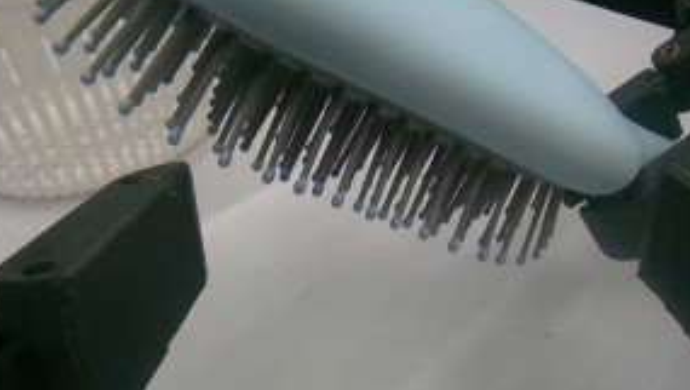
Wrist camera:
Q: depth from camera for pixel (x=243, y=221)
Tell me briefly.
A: Around 241 mm.
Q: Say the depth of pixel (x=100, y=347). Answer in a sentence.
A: That's 71 mm.
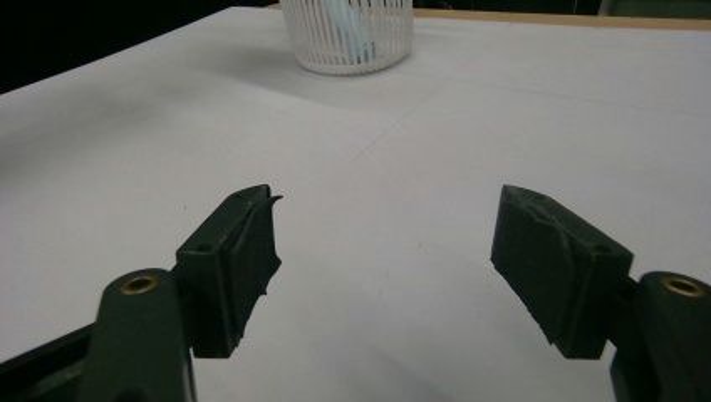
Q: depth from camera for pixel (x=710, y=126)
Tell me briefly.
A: Around 210 mm.
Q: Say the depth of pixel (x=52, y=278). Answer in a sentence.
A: That's 199 mm.
